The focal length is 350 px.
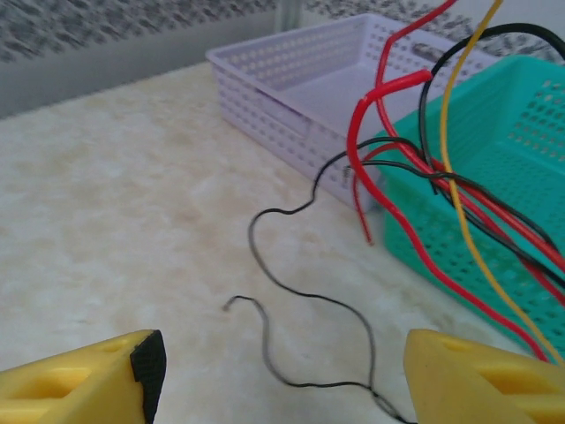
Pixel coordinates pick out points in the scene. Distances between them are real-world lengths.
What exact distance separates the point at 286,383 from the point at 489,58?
496 mm

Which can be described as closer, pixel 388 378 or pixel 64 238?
pixel 388 378

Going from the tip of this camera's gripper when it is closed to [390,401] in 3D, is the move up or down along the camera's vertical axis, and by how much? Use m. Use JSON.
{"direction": "down", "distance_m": 0.088}

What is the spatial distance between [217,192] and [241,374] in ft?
0.599

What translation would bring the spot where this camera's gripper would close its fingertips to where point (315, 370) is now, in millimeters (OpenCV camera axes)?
(22, 71, 144)

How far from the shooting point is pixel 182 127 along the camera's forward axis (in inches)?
16.86

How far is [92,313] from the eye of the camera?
0.250 metres

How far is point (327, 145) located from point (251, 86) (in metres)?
0.108

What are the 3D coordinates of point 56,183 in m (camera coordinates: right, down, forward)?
(-0.224, -0.032, 0.340)

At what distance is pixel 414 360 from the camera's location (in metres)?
0.088

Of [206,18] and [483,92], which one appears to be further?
[206,18]

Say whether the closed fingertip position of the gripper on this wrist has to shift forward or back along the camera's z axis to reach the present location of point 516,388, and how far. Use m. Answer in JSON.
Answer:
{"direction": "back", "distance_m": 0.023}

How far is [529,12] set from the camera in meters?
0.474

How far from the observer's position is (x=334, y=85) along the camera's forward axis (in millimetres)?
547

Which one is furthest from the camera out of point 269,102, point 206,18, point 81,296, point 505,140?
point 206,18

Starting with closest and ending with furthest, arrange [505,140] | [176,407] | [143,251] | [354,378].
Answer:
[176,407], [354,378], [143,251], [505,140]

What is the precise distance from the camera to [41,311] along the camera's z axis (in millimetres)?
248

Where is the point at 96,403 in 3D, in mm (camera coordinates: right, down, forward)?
(-34, 35, 63)

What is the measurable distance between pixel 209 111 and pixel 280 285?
28.1cm

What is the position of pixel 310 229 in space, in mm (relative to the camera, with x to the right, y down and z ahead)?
(26, 13, 329)

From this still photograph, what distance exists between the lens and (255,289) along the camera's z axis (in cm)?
27.9

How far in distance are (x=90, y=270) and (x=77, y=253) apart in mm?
23

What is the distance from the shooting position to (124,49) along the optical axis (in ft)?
1.728

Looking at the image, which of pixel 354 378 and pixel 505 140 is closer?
pixel 354 378

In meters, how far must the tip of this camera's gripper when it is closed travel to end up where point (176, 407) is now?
0.161

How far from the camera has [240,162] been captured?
0.391 m

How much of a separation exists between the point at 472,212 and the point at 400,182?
4.7 centimetres
